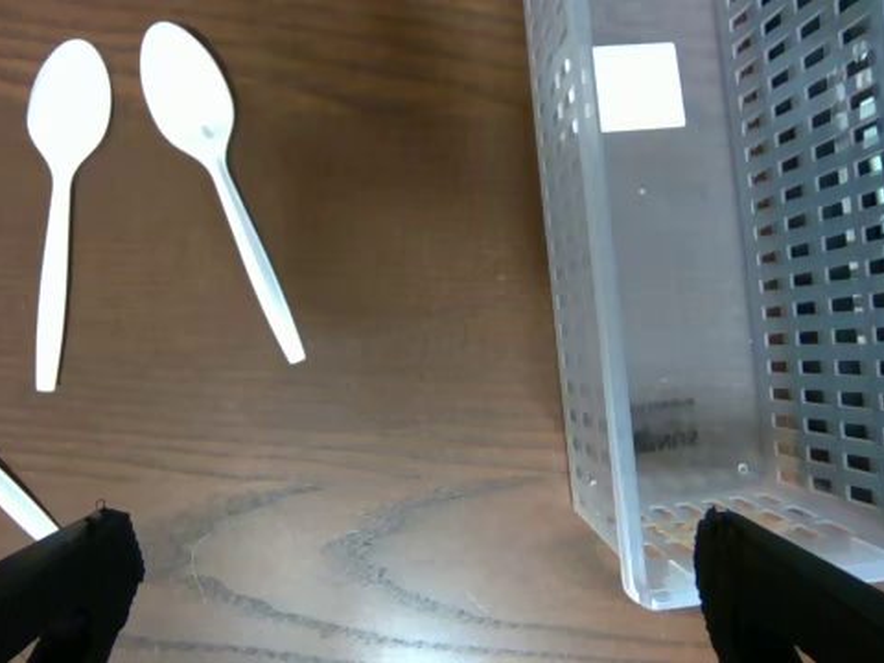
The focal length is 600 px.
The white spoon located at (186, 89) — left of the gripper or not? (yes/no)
yes
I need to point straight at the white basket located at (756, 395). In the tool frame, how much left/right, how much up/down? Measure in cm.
right: 17.9, down: 9.2
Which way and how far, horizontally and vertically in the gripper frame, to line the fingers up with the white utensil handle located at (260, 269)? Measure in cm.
left: 7.2, down: 2.8
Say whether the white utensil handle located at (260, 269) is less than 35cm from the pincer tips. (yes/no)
yes
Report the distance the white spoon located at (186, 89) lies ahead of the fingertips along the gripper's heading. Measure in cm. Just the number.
24.0
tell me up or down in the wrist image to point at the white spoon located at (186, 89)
up
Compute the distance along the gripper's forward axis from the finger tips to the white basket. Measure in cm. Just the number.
19.2
